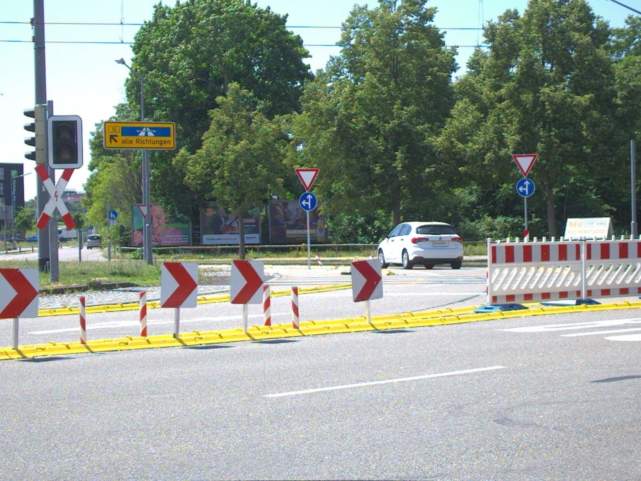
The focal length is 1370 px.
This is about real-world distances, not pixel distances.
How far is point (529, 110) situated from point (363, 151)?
25.4ft

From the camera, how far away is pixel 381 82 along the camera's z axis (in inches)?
2382

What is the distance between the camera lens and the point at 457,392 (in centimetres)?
1128

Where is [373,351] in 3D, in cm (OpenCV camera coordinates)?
(56, 116, 1447)

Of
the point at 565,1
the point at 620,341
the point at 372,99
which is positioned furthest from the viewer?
the point at 372,99

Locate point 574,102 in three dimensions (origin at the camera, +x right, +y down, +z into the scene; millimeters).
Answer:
(10003, -5417, 54104)

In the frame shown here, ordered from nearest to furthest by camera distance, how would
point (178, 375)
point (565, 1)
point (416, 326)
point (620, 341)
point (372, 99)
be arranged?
point (178, 375) → point (620, 341) → point (416, 326) → point (565, 1) → point (372, 99)

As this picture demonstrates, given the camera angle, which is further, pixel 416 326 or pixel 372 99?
pixel 372 99

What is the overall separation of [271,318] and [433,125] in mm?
41903

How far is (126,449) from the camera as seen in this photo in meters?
8.67

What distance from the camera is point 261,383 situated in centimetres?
1185

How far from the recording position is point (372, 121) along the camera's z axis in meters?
61.6

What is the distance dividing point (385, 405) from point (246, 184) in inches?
2324

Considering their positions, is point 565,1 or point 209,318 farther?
point 565,1

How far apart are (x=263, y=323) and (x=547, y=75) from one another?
40399 millimetres

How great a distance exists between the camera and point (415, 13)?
2439 inches

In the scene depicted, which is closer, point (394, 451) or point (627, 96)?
point (394, 451)

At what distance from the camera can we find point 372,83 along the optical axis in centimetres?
6434

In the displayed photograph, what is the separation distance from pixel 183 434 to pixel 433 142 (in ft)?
168

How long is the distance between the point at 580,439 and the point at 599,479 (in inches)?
51.0

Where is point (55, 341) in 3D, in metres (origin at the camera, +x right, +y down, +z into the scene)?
(-3.00, 1.14, 15.56)

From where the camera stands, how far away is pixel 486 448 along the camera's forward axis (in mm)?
8742

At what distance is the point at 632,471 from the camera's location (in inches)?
314
